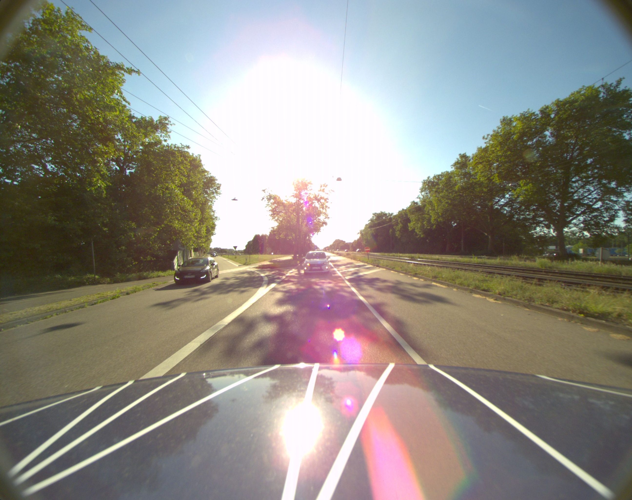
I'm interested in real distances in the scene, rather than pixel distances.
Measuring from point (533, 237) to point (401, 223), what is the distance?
118 feet

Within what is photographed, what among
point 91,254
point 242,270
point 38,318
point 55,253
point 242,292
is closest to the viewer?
point 38,318

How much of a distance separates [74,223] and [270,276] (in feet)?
38.5

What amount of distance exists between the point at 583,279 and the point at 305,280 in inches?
521

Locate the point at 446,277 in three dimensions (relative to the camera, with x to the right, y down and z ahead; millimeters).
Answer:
(5511, 1067, 9457)

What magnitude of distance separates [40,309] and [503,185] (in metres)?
42.8

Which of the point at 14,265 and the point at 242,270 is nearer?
the point at 14,265

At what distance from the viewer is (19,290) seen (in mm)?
10085

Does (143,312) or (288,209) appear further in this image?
(288,209)

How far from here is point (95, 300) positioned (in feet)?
27.1

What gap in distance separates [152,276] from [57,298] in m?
7.40

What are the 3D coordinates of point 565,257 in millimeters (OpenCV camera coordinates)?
(29840, 581, 26713)

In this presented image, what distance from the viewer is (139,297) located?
9400 mm

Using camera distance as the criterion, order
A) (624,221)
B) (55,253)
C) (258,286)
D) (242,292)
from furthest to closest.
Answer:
(624,221) → (55,253) → (258,286) → (242,292)

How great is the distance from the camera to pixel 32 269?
453 inches

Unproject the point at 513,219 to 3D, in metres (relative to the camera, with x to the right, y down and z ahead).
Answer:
(30.15, -5.11, 34.12)

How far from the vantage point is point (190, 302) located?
7889 millimetres

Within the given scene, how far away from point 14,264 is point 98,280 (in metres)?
3.25

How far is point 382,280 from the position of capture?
1142cm

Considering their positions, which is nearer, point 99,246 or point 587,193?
point 99,246

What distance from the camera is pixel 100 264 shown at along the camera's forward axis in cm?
1532

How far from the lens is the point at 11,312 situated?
6967 mm

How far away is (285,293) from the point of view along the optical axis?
883 cm
